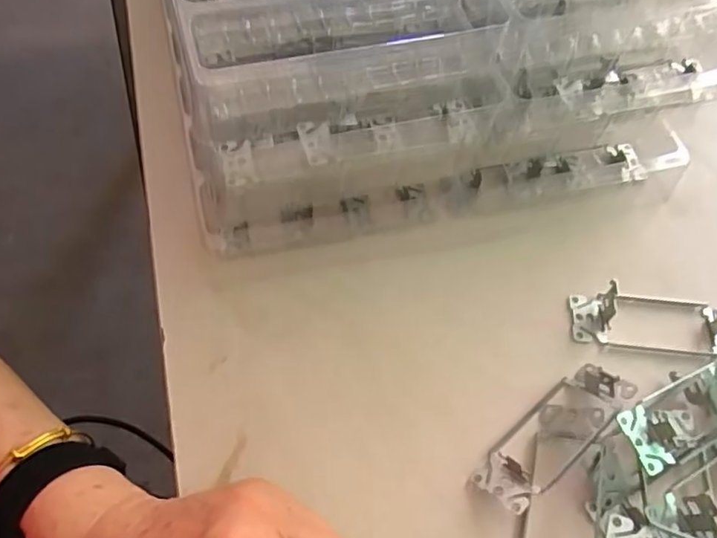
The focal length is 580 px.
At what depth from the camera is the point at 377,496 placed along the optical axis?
31.4 centimetres

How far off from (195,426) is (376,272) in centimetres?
15.0

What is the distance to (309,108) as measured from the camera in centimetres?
32.2

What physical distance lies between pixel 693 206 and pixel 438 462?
26.8cm

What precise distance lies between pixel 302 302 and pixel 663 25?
266mm

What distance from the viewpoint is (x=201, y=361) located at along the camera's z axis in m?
0.348

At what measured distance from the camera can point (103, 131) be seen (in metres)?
1.334

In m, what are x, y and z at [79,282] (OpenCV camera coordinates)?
(-0.593, 0.028, 1.210)

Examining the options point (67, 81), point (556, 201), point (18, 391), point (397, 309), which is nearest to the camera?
point (18, 391)

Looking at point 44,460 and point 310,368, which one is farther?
point 310,368

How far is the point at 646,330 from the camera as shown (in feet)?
1.243

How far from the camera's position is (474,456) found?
0.327m

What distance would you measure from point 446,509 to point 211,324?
175 mm

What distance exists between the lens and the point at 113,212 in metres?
1.265

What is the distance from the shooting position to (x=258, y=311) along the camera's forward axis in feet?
1.195

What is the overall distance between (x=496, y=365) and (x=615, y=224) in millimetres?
138

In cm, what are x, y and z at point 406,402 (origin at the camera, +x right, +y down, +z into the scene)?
(2.8, 8.0, 34.7)

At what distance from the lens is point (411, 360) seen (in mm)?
361

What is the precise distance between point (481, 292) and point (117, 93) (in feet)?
4.036

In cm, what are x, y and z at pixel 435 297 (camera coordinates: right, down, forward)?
(5.0, 1.9, 38.2)

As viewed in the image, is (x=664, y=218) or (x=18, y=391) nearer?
(x=18, y=391)

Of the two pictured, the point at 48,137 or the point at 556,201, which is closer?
the point at 556,201

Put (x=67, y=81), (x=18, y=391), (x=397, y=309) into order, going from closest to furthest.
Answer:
(x=18, y=391), (x=397, y=309), (x=67, y=81)
